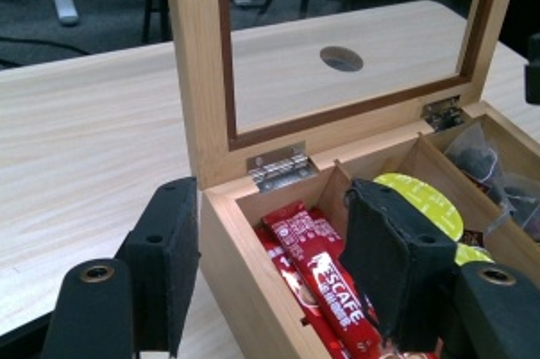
The camera depth at the wooden tea box is twenty-two centimetres.
In reality, the hinge located at (279,168) is two centimetres wide.
The hinge located at (279,168) lies at roughly twenty-one centimetres from the camera.
